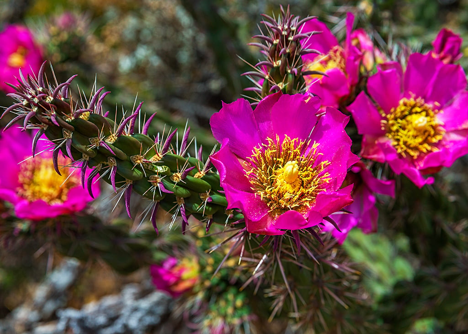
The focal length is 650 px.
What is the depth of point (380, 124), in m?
0.324
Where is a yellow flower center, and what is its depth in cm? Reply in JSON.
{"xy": [287, 174], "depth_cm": 28.5}
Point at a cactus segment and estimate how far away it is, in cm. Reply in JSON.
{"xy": [122, 152], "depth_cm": 27.7}
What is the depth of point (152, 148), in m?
0.289
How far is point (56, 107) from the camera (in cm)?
26.7
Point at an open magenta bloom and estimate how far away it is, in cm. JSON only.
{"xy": [283, 161], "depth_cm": 29.4}
